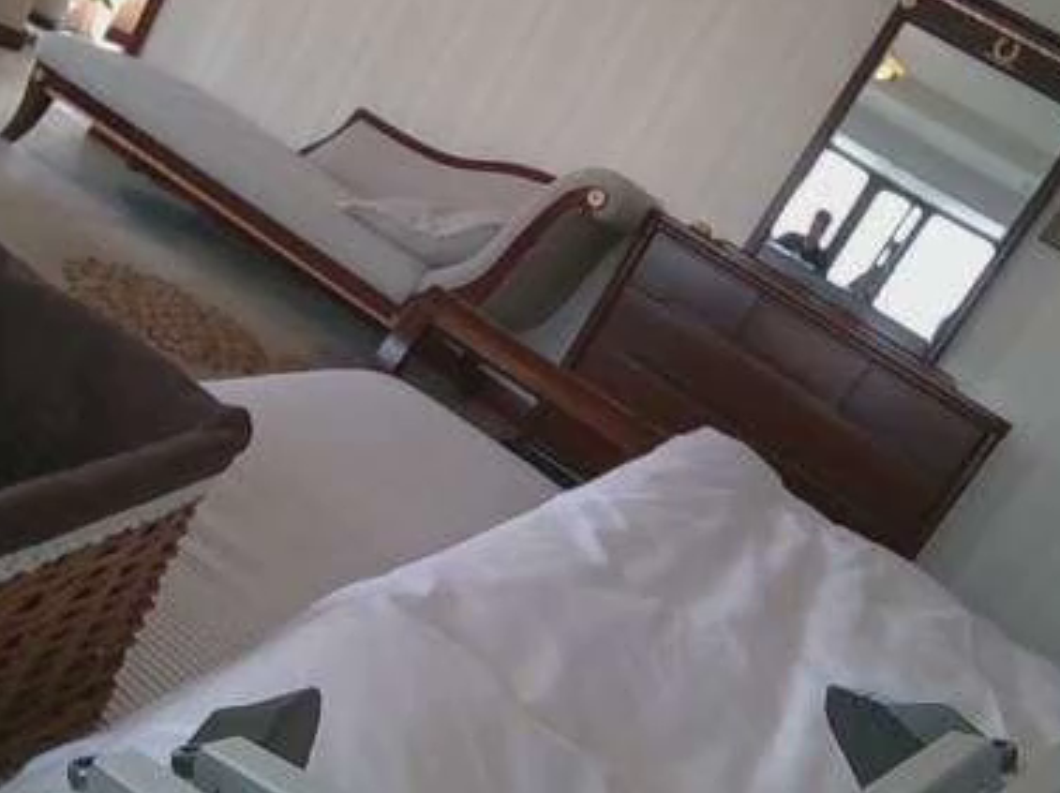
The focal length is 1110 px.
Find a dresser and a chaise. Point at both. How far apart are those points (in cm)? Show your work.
Dresser: pixel (695, 336), depth ≈ 312.9 cm
Chaise: pixel (378, 215), depth ≈ 315.9 cm
Difference in the image plane ≈ 96.4 cm
Depth difference = 315.9 - 312.9 = 3.0 cm
Total distance = √(difference in the image plane² + depth difference²) = √(96.4² + 3.0²) = 96.4 cm
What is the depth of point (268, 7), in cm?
390.0
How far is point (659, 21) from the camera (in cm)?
352.7
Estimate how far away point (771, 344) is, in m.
3.070
